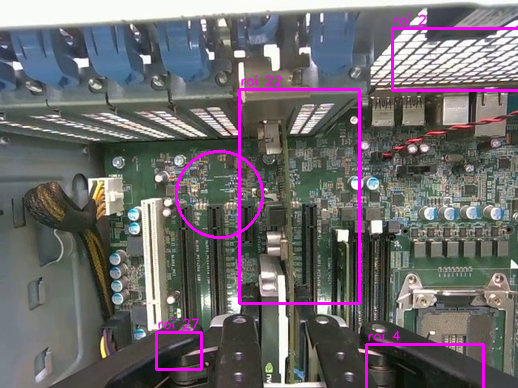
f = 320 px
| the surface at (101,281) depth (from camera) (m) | 0.209 |
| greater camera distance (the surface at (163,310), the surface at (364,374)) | surface at (163,310) |
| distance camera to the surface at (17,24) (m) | 0.060 |
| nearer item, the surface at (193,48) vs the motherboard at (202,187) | surface at (193,48) |
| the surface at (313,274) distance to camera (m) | 0.207 |
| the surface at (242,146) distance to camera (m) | 0.208 |
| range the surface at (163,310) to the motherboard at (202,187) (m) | 0.085 |
